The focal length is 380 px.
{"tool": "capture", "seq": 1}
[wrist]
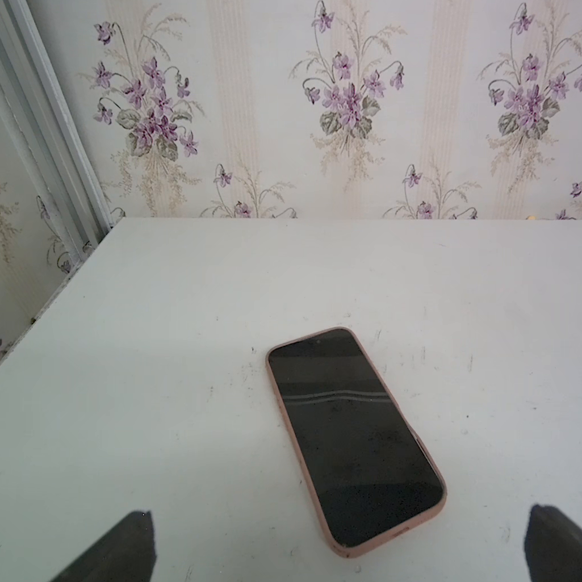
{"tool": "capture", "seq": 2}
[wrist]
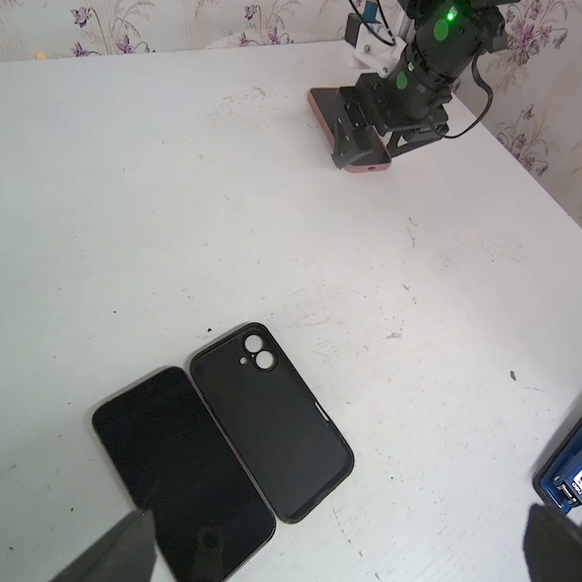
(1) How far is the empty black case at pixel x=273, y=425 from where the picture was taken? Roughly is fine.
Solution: It's 32 cm away.
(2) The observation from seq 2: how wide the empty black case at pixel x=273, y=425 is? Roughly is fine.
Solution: That'd be about 8 cm.
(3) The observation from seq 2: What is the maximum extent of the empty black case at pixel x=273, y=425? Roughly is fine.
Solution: 15 cm.
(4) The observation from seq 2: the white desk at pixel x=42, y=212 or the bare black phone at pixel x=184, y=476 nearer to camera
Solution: That would be the bare black phone.
